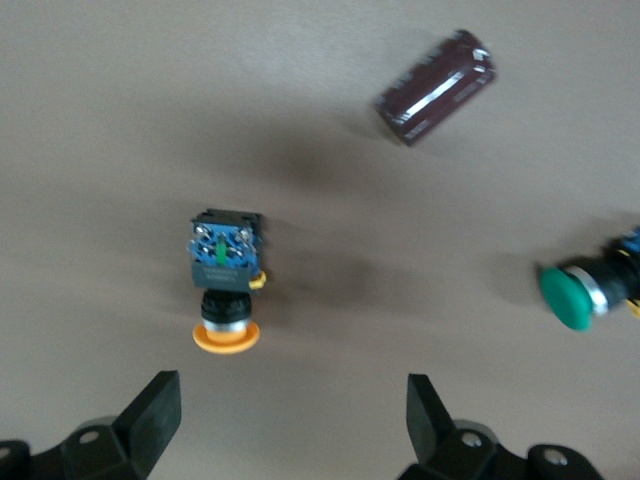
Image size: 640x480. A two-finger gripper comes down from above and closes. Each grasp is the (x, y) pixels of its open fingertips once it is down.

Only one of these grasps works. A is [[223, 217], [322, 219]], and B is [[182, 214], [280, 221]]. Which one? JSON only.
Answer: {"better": "B", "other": "finger_hits_object"}

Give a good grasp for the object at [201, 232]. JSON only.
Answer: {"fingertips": [[180, 210], [286, 280]]}

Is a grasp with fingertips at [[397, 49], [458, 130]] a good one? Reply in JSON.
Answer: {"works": true}

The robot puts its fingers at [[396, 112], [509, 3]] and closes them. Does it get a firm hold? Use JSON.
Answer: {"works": false, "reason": "finger_hits_object"}

